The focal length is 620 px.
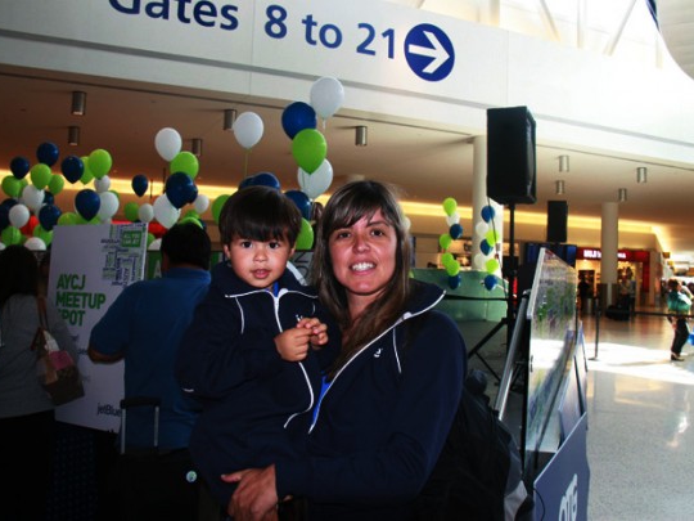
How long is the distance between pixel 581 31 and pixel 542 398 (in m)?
11.5

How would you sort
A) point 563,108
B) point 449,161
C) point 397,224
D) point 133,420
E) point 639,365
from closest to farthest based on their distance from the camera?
point 397,224
point 133,420
point 639,365
point 563,108
point 449,161

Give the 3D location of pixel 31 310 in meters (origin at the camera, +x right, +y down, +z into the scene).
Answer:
(-1.26, 0.20, 2.51)

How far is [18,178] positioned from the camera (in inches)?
275

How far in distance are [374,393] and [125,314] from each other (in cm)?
150

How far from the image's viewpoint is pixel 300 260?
2.78 meters

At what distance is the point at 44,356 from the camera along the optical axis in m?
2.48

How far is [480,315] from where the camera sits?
45.2 feet

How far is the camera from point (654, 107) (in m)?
11.5

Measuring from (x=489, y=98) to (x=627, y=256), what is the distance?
18752 millimetres

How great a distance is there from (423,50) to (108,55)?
4497 mm

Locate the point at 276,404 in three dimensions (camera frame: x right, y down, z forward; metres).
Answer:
(-0.13, 0.26, 1.13)

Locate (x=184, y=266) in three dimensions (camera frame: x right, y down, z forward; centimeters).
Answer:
(-62, 2, 237)

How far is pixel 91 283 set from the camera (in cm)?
306

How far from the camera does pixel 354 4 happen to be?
8.97 meters

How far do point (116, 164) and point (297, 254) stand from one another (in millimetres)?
13330

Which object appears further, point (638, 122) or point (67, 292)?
point (638, 122)

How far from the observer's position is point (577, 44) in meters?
11.8

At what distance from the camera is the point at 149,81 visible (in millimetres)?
7879

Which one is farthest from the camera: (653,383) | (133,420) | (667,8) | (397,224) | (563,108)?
(563,108)

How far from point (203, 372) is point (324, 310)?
0.26 m

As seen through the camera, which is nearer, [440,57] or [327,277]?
[327,277]

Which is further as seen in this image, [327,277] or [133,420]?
[133,420]
